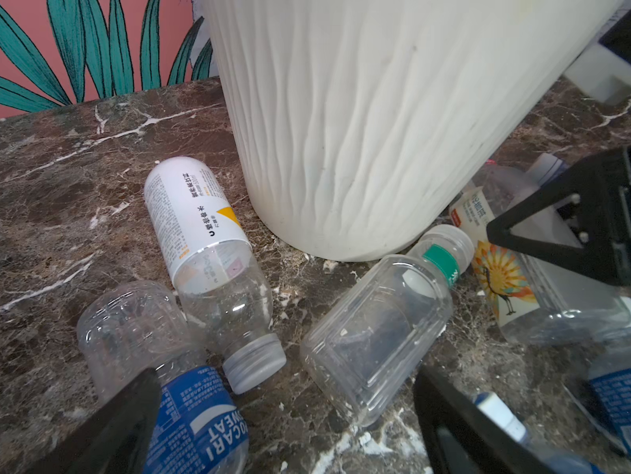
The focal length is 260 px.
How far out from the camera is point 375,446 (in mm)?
191

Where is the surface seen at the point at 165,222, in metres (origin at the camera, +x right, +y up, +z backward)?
(-0.117, 0.011, -0.193)

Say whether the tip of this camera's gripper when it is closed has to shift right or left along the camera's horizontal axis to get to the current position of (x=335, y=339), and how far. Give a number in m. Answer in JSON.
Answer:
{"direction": "right", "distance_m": 0.023}

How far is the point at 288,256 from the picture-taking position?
26.1 centimetres

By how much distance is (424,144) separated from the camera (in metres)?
0.148

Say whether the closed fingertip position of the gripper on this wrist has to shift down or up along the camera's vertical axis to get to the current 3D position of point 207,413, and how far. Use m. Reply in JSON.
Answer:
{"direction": "down", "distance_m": 0.040}

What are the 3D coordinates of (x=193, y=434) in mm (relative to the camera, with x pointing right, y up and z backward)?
(-62, -93, -130)

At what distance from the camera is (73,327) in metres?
0.203

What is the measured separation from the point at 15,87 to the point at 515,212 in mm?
627

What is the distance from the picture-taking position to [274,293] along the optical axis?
240 millimetres

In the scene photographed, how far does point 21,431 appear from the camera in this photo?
0.165 m

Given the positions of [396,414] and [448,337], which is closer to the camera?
[396,414]

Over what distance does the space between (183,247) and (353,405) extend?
0.476 feet

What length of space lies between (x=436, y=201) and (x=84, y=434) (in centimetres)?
22.0

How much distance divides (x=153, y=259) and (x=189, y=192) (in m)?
0.088

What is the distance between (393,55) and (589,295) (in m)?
0.195

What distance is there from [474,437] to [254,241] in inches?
8.76

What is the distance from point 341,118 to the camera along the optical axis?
136 mm

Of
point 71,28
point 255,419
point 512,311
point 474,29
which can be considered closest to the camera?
point 474,29

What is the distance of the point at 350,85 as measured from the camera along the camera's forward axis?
121mm

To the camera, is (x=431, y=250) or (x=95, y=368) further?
(x=431, y=250)

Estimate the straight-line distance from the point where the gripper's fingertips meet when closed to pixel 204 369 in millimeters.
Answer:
90

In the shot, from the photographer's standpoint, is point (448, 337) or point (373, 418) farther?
point (448, 337)

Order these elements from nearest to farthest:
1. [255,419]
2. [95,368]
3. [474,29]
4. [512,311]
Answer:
1. [474,29]
2. [95,368]
3. [255,419]
4. [512,311]

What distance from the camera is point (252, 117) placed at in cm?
16.6

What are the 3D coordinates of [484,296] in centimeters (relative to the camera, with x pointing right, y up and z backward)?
(14.9, -4.9, -26.1)

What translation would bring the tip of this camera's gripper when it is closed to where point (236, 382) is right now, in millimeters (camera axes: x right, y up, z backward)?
(-38, -36, -69)
